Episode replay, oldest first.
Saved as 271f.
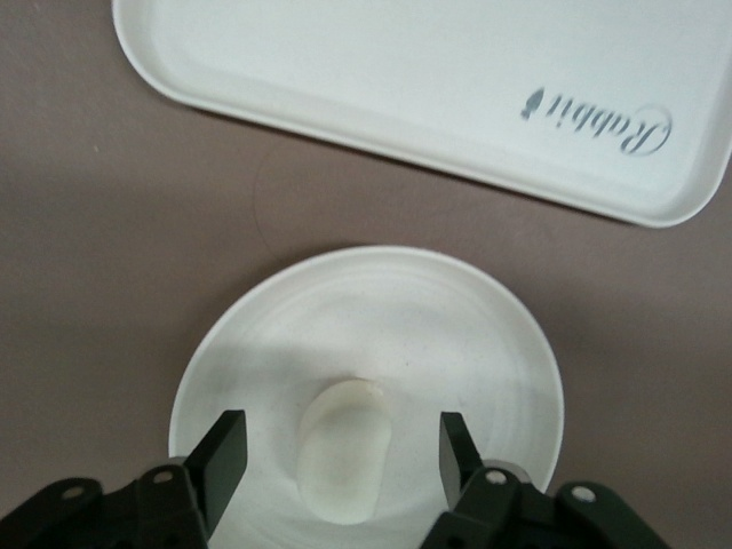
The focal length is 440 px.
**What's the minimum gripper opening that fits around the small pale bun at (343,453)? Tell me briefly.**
Approximately 40 millimeters.

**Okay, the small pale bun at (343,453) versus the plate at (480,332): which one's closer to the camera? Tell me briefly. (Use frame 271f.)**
The small pale bun.

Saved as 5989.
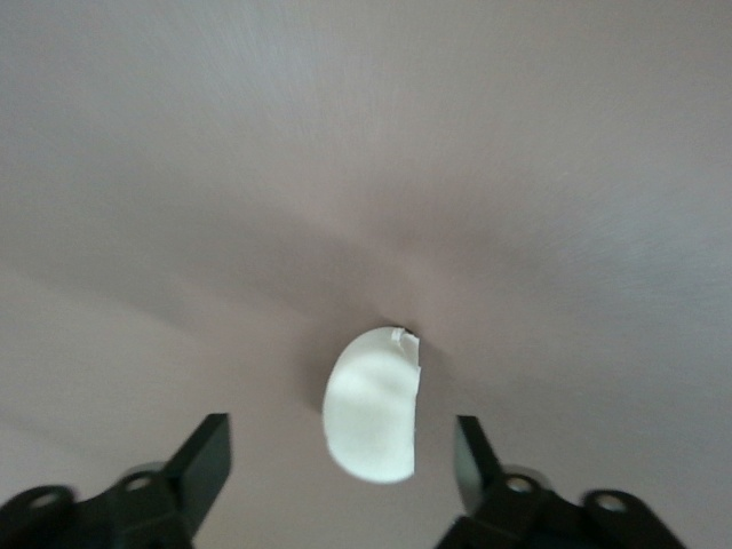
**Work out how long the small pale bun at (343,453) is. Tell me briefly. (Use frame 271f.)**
I'd say 64 millimeters.

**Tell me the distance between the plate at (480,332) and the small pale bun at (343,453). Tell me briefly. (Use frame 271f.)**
Somewhere around 89 millimeters.

